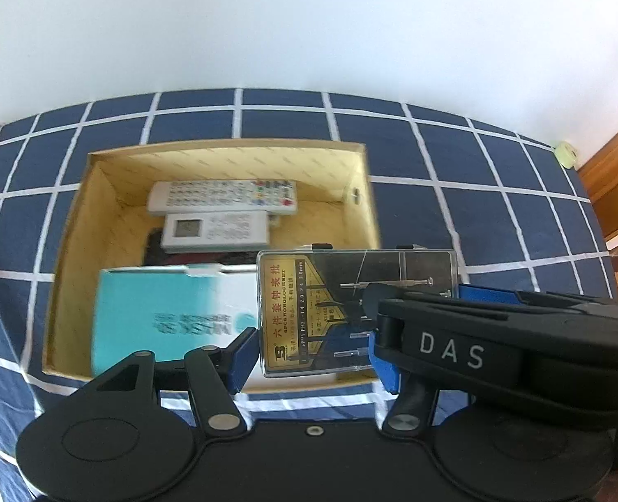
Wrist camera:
I need the actual distance from the point at (444, 90) to the point at (148, 228), not the on-screen one.
Options: 1112 mm | 2176 mm | 569 mm
Answer: 569 mm
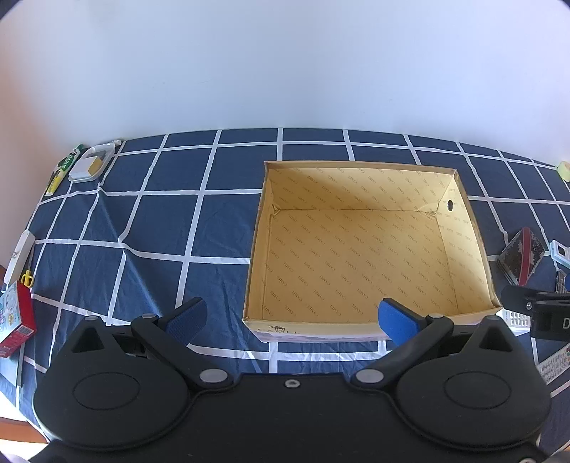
I need the actual distance from the point at (133, 33) to the point at (134, 265), not the on-screen one.
Options: 384 mm | 265 mm | 555 mm
Answer: 555 mm
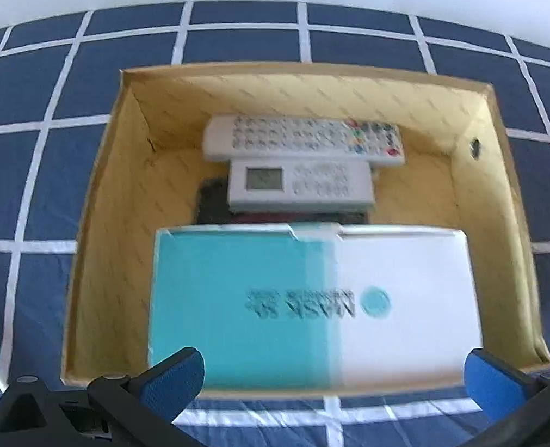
I need the actual distance from the point at (115, 58) to the point at (278, 173), not the on-screen one.
Options: 2498 mm | 606 mm | 299 mm | 1231 mm
Answer: 299 mm
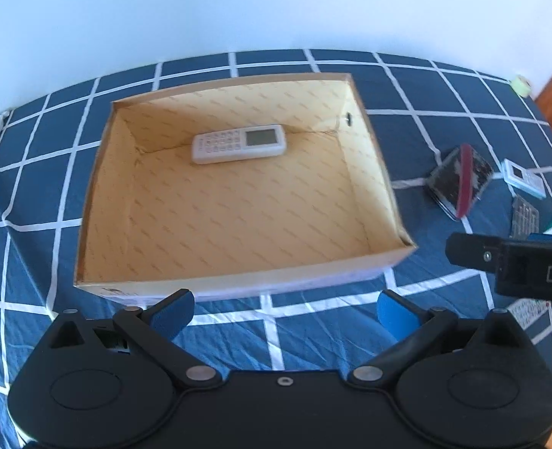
I need the actual distance from the point at (390, 94) to the point at (181, 173), not the on-screen one.
Options: 196 mm | 97 mm | 48 mm | 398 mm
Answer: 398 mm
